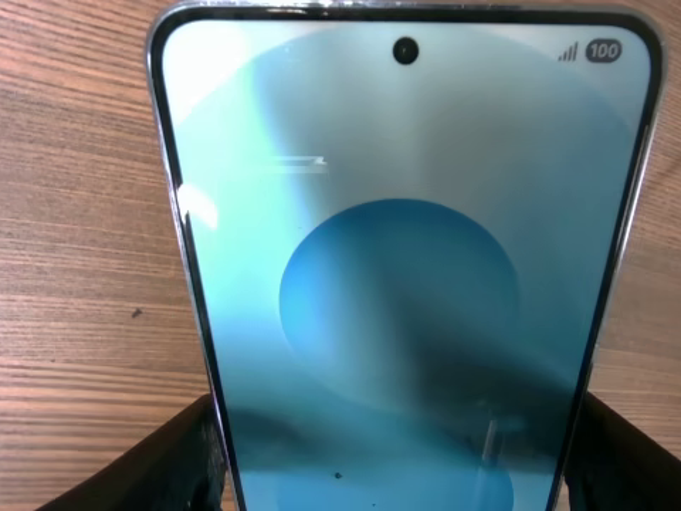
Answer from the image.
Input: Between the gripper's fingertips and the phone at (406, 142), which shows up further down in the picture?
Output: The gripper's fingertips
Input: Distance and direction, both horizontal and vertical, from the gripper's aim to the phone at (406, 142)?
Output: Right: 2 mm; up: 57 mm
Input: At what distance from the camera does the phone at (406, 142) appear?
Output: Approximately 71 mm
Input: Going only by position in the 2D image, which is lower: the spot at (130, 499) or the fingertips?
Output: The spot at (130, 499)
